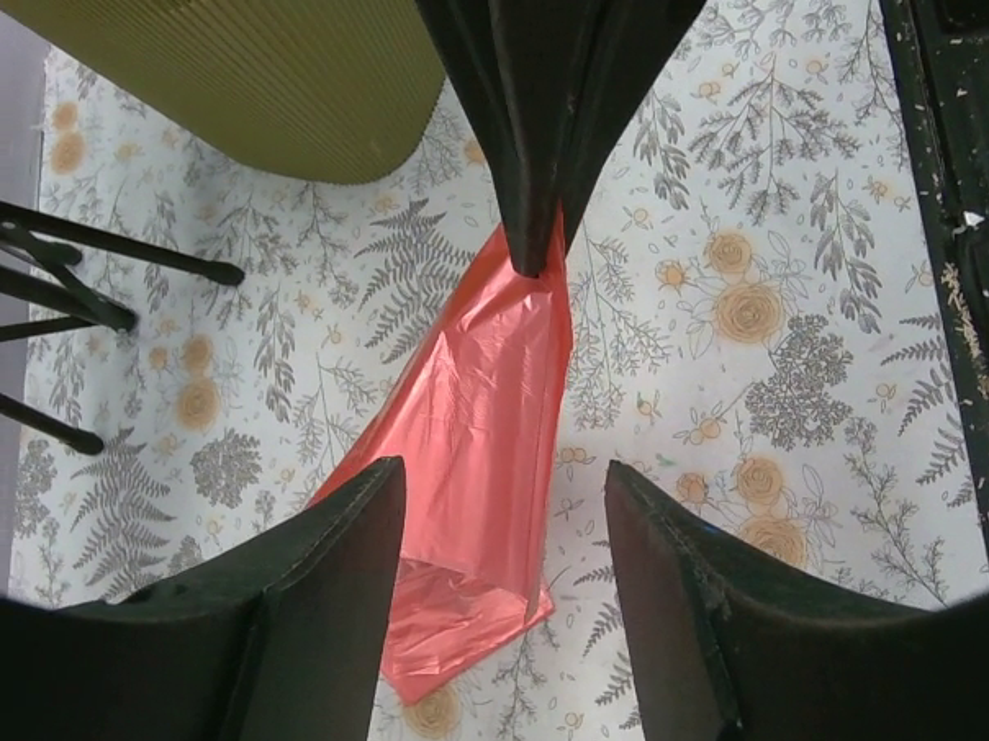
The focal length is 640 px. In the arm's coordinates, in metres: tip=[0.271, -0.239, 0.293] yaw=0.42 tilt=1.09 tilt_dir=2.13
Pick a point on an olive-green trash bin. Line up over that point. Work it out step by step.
Olive-green trash bin: at (307, 89)
Where the gripper would land: (532, 483)
Offset right in the image ≈ -0.169 m
Offset up in the image ≈ 0.244 m
Image right, in the arm's axes = (cos(yaw), sin(yaw)) = (cos(0.42), sin(0.42)) = (0.913, 0.408)
Image up, in the arm's axes = (-sin(yaw), cos(yaw)) = (-0.408, 0.913)
Move = offset right × image right + offset up × image up = -0.169 × (0.913, 0.408) + 0.244 × (-0.408, 0.913) = (-0.254, 0.154) m
Goal = tip + move = (0.271, -0.239) + (-0.254, 0.154) = (0.017, -0.085) m
Distance to move = √((-0.254)² + 0.154²) = 0.297 m
Lined up before moving (within 0.02 m)? 0.297 ≥ 0.02, so no
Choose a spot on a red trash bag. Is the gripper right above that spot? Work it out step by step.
Red trash bag: at (470, 413)
Where the gripper would land: (532, 483)
Offset right in the image ≈ -0.017 m
Offset up in the image ≈ 0.020 m
Image right, in the arm's axes = (cos(yaw), sin(yaw)) = (cos(0.42), sin(0.42)) = (0.913, 0.408)
Image up, in the arm's axes = (-sin(yaw), cos(yaw)) = (-0.408, 0.913)
Move = offset right × image right + offset up × image up = -0.017 × (0.913, 0.408) + 0.020 × (-0.408, 0.913) = (-0.024, 0.011) m
Goal = tip + move = (0.271, -0.239) + (-0.024, 0.011) = (0.247, -0.228) m
Distance to move = √((-0.024)² + 0.011²) = 0.026 m
Lined up (within 0.02 m)? 0.026 ≥ 0.02, so no
